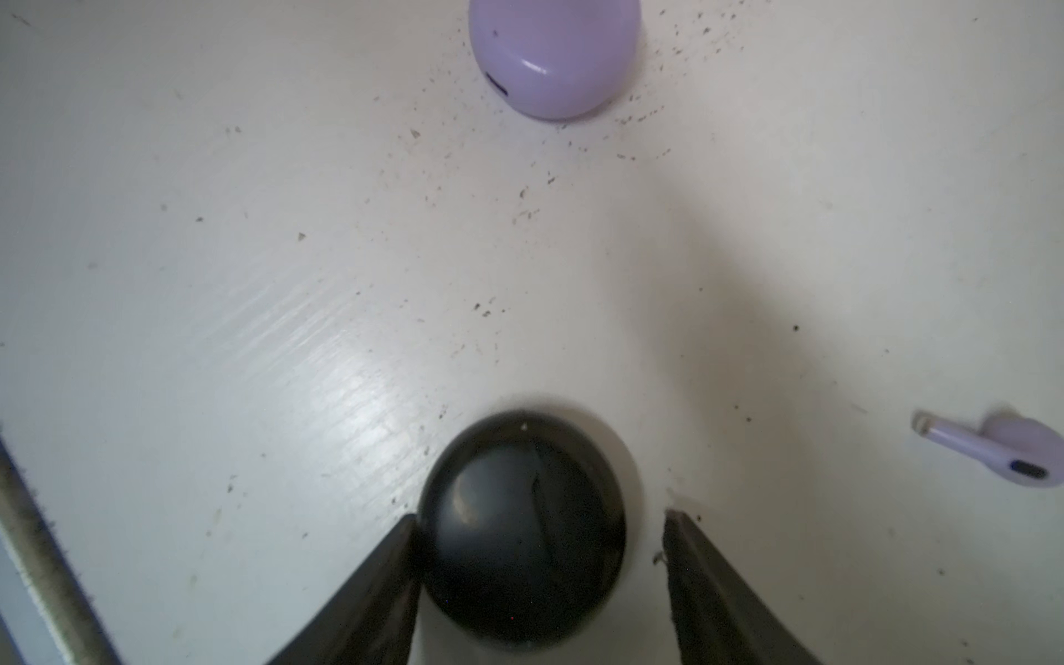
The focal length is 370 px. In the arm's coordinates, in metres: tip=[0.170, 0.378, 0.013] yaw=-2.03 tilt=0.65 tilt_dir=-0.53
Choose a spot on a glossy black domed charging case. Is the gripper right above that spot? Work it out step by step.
Glossy black domed charging case: pixel (518, 575)
Going straight down, the gripper lands at: (541, 535)
Gap right in the image ≈ -0.006 m
Gap up in the image ≈ -0.004 m
Image right, in the arm's axes = (cos(yaw), sin(yaw)) = (cos(-2.03), sin(-2.03)) = (-0.443, -0.896)
Image up, in the arm's axes = (-sin(yaw), cos(yaw)) = (0.896, -0.443)
Move = gap right × image right + gap up × image up = -0.006 × (-0.443, -0.896) + (-0.004) × (0.896, -0.443) = (-0.001, 0.007) m
New position = tip + move = (0.170, 0.378) + (-0.001, 0.007) = (0.169, 0.385) m
Distance to move = √((-0.001)² + 0.007²) = 0.007 m
Lined up (within 0.02 m)? 0.007 < 0.02, so yes
